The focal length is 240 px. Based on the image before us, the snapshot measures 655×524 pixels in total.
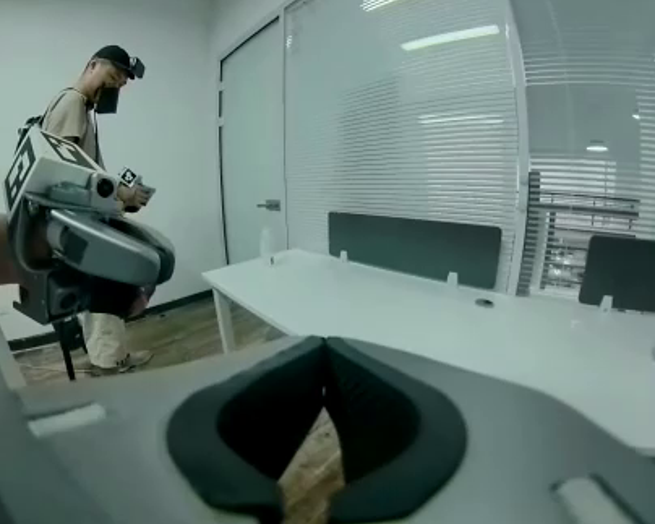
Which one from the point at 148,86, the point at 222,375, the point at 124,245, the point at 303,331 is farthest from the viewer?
the point at 148,86

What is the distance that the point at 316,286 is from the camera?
95.4 cm

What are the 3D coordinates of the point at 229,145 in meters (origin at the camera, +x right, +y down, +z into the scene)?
(-0.820, -0.940, 1.769)

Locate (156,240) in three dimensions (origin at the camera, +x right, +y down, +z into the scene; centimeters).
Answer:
(-13.2, -1.2, 16.6)

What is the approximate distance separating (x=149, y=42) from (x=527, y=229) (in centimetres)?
297.3

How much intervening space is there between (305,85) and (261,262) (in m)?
1.003

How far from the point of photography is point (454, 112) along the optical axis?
73.1 cm

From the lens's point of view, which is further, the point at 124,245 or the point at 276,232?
the point at 276,232

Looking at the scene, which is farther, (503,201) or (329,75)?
(329,75)

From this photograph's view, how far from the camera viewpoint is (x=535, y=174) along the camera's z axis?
62.7 centimetres

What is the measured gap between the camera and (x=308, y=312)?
771mm

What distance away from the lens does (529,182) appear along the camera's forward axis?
0.647 metres

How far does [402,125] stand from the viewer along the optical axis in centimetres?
87.2

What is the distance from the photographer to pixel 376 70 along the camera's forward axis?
85.8 centimetres

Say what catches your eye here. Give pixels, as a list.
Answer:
- glass wall (407,111)

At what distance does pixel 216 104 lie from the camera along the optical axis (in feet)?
5.833

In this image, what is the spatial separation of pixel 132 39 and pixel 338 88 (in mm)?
2063

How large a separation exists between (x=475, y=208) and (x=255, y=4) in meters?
2.134
